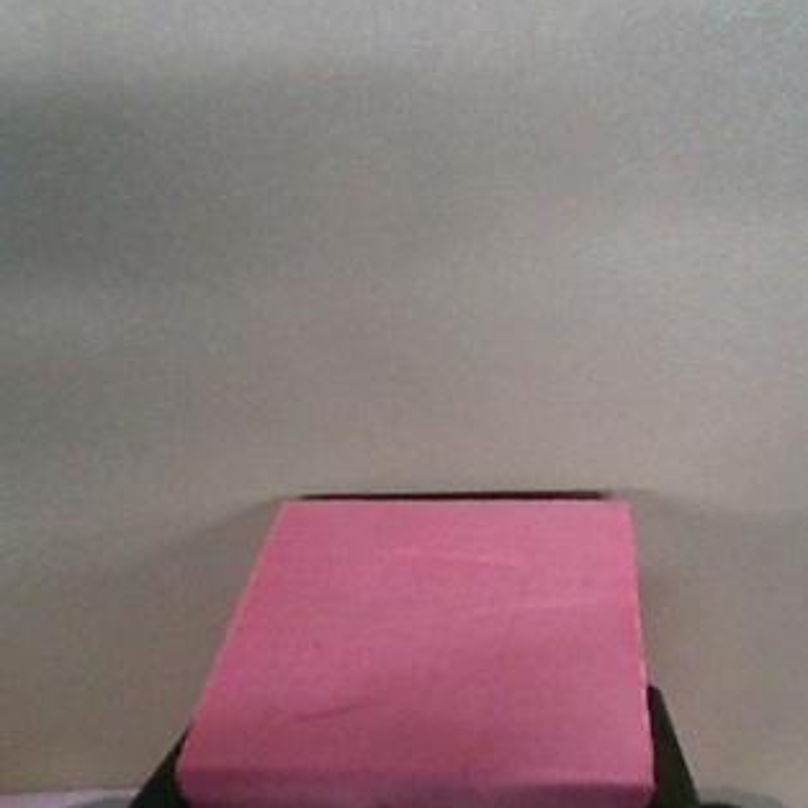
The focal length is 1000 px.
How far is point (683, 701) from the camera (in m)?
0.192
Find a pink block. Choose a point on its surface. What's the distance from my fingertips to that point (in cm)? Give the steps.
Where the fingertips would meet: at (434, 727), depth ≈ 16.4 cm
Pink block: at (418, 770), depth ≈ 11.3 cm
Ahead = object depth - fingertip depth = 11.3 - 16.4 = -5.1 cm
Right of the fingertips ≈ 0.1 cm
Down from the fingertips ≈ -1.3 cm
Total distance = √(ahead² + right² + down²) = √((-5.1)² + 0.1² + (-1.3)²) = 5.3 cm
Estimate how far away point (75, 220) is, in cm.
15.8
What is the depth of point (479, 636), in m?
0.133
